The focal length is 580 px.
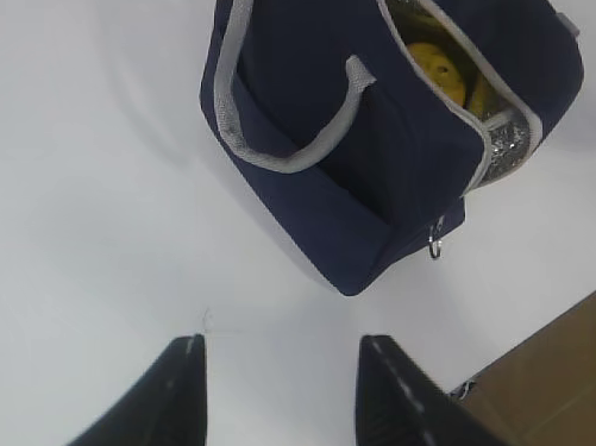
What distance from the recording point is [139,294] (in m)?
0.532

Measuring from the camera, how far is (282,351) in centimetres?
52.0

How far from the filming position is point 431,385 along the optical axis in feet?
0.316

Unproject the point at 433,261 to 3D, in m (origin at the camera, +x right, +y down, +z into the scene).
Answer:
(0.126, 0.036, 0.553)

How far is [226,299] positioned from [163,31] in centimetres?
30.5

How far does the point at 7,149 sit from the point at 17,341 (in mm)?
195

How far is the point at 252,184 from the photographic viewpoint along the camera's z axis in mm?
535

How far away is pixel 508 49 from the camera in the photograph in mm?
423

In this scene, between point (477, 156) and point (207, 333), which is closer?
point (477, 156)

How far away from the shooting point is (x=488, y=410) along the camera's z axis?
0.503m

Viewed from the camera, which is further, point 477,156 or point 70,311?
point 70,311

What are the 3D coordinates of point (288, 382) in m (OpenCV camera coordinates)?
(-0.008, 0.139, 0.511)

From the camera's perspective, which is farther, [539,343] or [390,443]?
[539,343]

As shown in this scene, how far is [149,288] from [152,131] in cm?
16.4

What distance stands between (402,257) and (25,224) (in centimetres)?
35.4

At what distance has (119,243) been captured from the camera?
54.9cm

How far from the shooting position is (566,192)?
1.904ft
